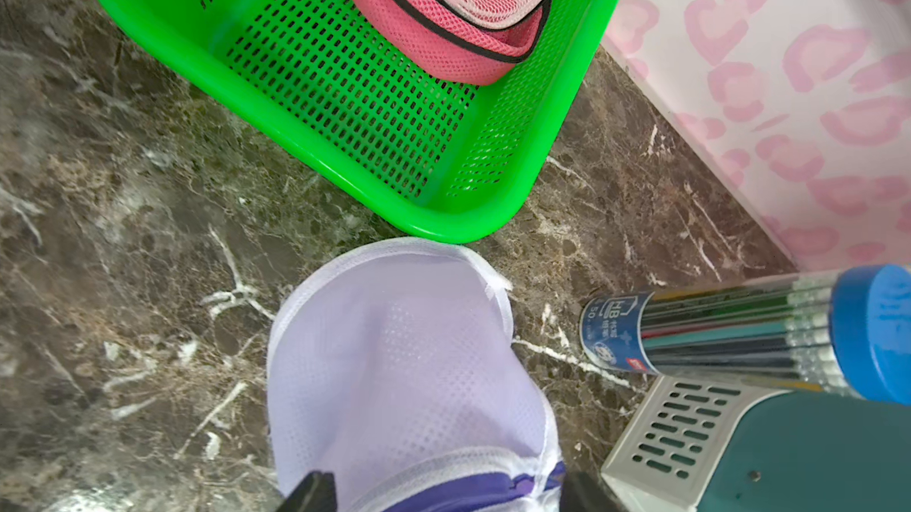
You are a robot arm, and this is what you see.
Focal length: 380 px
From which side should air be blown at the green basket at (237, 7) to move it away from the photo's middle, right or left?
Right.
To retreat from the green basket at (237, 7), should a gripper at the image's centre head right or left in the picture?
Right.
